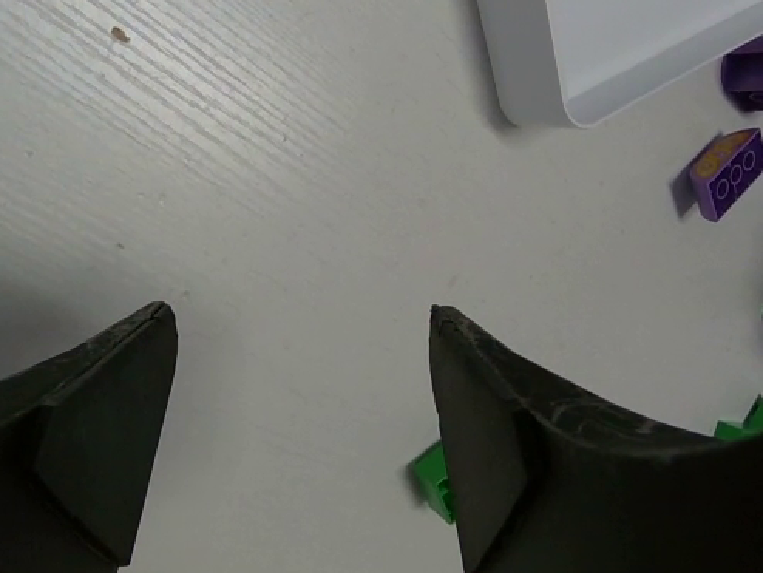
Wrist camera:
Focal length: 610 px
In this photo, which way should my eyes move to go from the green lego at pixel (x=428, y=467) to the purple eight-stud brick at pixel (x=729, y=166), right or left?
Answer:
right
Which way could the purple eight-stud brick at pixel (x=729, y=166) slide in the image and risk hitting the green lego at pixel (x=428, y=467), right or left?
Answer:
left
